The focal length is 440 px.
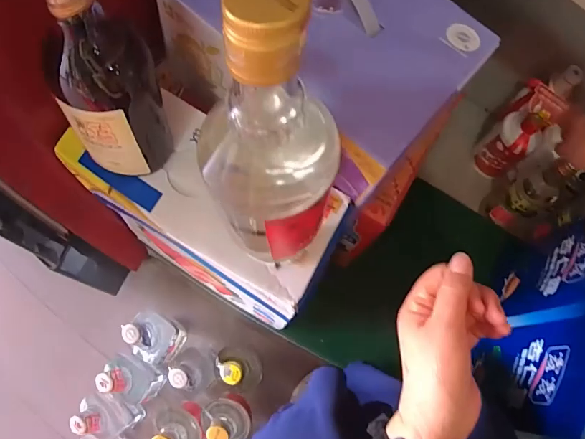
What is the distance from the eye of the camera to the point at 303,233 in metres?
0.29

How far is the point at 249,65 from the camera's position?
0.14 m

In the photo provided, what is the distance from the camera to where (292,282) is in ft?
1.14

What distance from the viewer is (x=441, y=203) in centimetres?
69.4

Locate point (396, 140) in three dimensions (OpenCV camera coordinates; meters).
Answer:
(0.072, -0.055, 0.300)

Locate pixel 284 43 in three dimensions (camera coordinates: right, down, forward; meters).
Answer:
(-0.005, -0.055, 0.133)

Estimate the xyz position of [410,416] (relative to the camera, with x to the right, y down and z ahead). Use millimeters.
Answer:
(70, 132, 267)

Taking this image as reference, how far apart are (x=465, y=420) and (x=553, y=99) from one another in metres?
0.58

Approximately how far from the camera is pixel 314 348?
75.0 centimetres

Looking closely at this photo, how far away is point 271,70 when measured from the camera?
14.3cm

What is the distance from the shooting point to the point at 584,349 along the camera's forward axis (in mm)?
363

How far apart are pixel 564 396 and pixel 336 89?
367 mm

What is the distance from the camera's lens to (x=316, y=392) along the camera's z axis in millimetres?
370

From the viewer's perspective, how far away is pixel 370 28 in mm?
321
